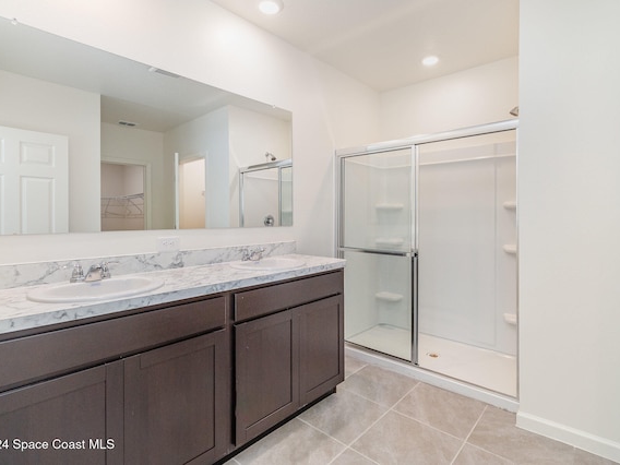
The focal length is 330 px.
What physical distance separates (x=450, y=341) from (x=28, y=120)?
3.39m

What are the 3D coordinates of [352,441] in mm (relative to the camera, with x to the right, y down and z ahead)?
(227, 1117, 1745)

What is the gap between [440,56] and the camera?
9.07 feet

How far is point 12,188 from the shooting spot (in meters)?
1.45

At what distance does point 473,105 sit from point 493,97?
0.17 m

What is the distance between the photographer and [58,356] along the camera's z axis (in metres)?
1.08

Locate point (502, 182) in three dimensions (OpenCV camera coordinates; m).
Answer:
(1.64, -0.42, 2.73)

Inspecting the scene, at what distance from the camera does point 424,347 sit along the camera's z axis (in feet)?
9.64

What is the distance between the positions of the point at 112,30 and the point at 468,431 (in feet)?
9.36

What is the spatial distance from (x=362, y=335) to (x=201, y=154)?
212 cm

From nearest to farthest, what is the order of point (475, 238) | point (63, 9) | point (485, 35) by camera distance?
point (63, 9) < point (485, 35) < point (475, 238)

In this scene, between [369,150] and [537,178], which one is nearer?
[537,178]

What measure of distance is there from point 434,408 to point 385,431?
16.7 inches

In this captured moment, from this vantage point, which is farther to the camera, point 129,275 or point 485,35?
point 485,35

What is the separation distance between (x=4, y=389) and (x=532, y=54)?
2.73m

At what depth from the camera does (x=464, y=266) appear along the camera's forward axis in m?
3.00

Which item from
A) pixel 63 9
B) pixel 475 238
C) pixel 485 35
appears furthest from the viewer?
pixel 475 238

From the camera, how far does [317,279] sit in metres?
2.01

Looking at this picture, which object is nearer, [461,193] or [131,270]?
[131,270]

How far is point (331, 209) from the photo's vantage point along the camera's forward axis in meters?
3.00

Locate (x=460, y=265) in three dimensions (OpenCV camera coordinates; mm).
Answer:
(1405, 311, 3022)

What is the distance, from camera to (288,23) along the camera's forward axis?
7.66ft

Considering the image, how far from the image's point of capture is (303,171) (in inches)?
107
